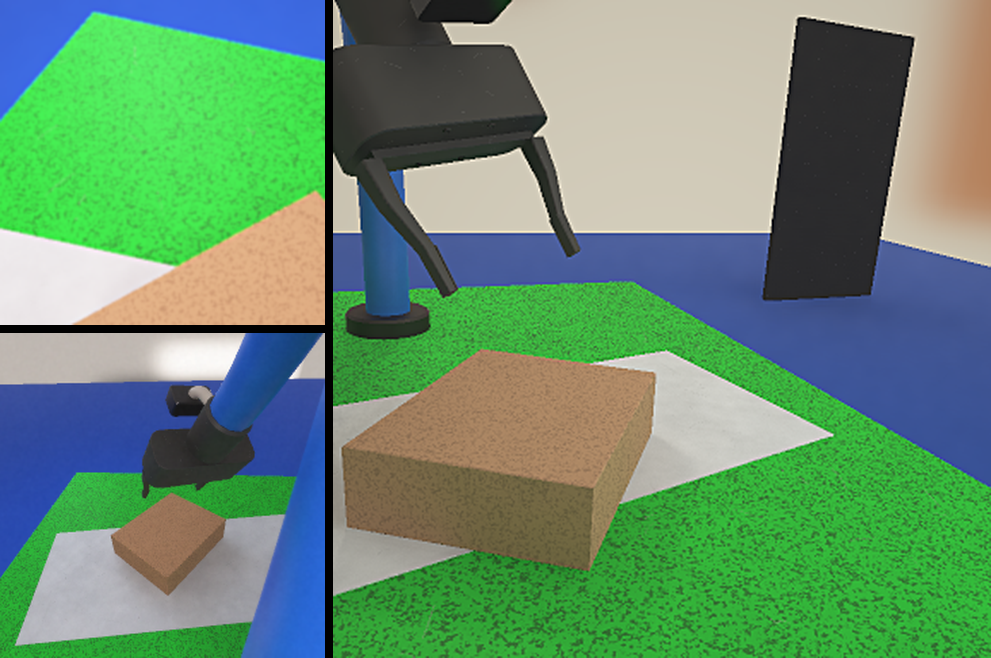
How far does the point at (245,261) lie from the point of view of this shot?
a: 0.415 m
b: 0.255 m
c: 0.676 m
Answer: b
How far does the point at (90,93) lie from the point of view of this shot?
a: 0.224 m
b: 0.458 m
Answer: b
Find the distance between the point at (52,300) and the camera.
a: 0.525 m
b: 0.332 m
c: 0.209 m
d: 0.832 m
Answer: b
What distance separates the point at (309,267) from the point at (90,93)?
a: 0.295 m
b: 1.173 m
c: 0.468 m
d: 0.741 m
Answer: a
